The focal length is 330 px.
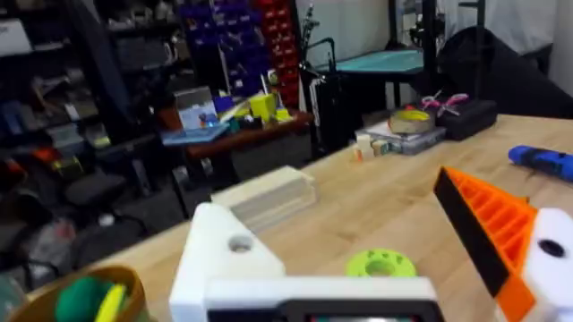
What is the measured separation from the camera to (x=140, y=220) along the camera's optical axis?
2.53 m

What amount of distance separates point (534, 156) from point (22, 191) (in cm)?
301.8

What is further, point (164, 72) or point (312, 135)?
point (164, 72)

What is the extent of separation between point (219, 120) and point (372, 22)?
2.15 m

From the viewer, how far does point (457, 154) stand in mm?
738

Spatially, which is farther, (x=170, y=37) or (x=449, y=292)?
(x=170, y=37)

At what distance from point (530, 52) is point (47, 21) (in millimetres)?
3921

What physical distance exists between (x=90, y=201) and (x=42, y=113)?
1632 mm

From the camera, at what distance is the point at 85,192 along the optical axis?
2.20m

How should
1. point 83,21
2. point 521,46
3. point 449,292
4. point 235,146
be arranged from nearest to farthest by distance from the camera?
point 449,292 → point 235,146 → point 521,46 → point 83,21

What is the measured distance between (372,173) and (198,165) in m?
2.55

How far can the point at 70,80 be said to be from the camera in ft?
10.43

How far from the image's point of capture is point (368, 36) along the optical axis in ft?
10.55

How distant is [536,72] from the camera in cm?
171.7

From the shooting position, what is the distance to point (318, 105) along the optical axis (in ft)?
9.14

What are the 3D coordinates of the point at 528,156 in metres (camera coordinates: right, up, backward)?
(0.461, 0.015, -0.613)

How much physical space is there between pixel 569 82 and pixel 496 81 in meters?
0.82

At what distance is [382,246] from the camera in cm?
49.7

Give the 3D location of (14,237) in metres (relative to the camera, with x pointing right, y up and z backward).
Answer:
(-1.462, -0.398, -1.770)

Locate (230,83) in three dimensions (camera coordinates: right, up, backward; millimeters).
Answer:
(-584, 883, -3568)

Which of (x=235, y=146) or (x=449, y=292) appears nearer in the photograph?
(x=449, y=292)

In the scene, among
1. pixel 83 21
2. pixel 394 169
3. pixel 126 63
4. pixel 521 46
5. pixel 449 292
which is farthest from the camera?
pixel 126 63

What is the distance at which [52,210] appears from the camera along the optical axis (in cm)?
203.0
